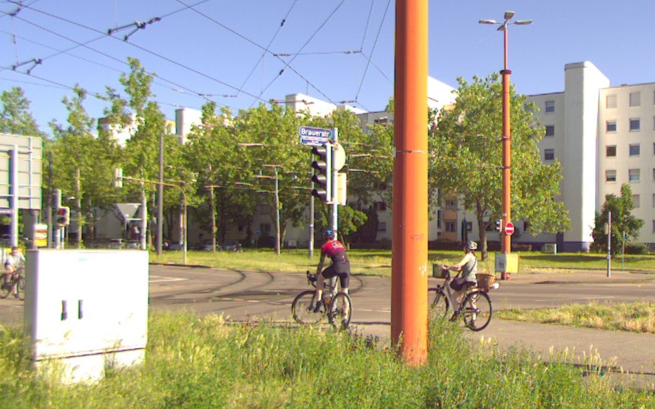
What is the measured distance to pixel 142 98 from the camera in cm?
4831

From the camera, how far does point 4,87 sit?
202 ft

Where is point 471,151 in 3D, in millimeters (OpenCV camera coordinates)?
(11585, -4100, 50256)

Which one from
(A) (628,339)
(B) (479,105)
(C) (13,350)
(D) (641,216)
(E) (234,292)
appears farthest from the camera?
(D) (641,216)

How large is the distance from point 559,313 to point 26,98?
60057 mm

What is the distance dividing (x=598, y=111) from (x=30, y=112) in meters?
57.3

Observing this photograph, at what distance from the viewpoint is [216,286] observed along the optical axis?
2432 centimetres

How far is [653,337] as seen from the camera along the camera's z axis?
9.45 meters

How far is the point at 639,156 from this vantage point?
66687 millimetres

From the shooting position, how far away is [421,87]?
7.79m

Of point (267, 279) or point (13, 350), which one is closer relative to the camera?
point (13, 350)

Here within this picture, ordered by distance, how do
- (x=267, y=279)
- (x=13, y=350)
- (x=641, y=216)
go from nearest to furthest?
(x=13, y=350)
(x=267, y=279)
(x=641, y=216)

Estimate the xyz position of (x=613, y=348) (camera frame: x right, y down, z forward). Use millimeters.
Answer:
(4123, 1999, 8587)

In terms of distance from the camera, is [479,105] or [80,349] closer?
[80,349]

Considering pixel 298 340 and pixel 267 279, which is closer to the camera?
pixel 298 340

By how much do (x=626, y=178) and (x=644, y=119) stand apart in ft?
21.6

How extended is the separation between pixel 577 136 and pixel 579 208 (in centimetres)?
769

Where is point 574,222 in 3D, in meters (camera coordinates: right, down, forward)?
(27.17, 1.85, 66.82)

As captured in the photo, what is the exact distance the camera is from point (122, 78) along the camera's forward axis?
48.6 metres

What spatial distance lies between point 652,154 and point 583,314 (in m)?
62.2

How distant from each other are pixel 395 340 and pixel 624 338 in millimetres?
4258

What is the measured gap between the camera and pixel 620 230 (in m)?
55.6

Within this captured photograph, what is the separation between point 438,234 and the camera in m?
78.6
